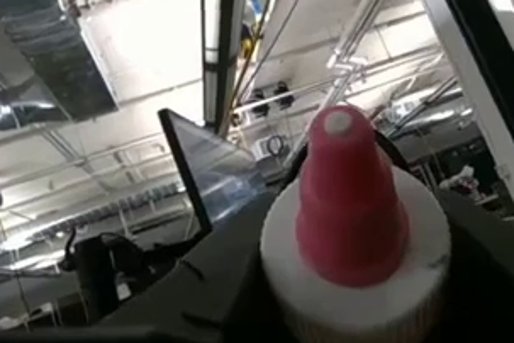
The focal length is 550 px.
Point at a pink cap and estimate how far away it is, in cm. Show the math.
Pixel: (351, 216)
Opposite edges: (346, 286), (362, 113)
Size in pixels = √((362 - 346)² + (286 - 113)²) = 174 px
Physical size ≈ 2.4 cm
Distance from the camera = focal length × physical size / size in pixels = 550 × 2.4 / 174 = 7.6 cm
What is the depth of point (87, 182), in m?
5.124
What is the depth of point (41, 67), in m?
2.884
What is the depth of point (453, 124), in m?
5.432
